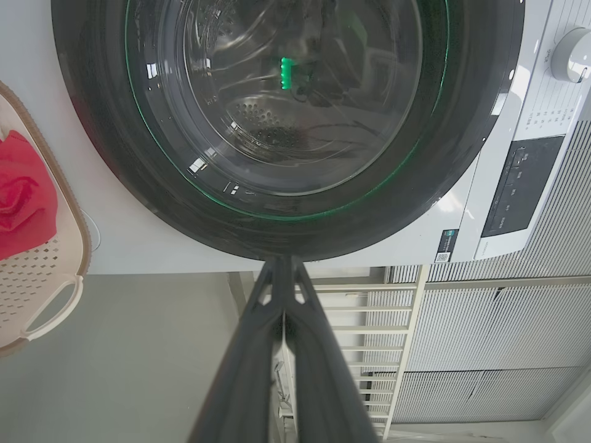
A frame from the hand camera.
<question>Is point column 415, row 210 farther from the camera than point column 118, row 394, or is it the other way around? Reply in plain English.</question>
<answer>Between point column 415, row 210 and point column 118, row 394, the object deeper in the scene is point column 118, row 394.</answer>
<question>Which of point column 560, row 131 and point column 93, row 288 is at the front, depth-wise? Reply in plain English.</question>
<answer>In the comparison between point column 560, row 131 and point column 93, row 288, the closer to the camera is point column 560, row 131.</answer>
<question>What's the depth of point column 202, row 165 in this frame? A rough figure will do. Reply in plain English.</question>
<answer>As far as I can tell, point column 202, row 165 is 410 millimetres from the camera.</answer>
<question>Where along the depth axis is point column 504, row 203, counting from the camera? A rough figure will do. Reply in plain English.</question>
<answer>The depth of point column 504, row 203 is 460 millimetres.</answer>
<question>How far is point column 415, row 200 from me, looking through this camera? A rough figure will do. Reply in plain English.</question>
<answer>From where the picture was taken, point column 415, row 200 is about 395 millimetres away.</answer>
